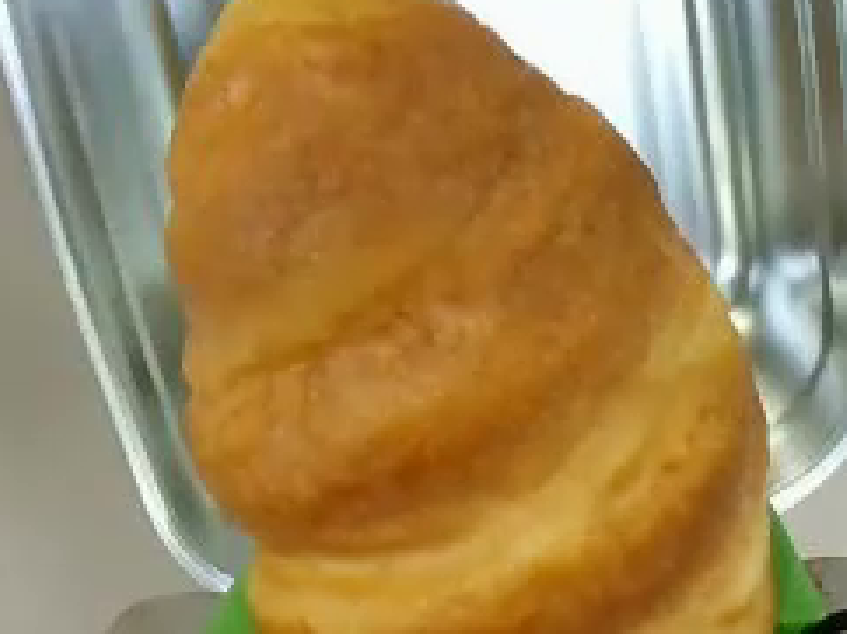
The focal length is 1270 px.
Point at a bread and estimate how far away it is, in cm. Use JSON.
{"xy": [470, 457], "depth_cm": 9.5}
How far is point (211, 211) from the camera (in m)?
0.102
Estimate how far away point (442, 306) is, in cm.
9.6
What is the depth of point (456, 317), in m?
0.096
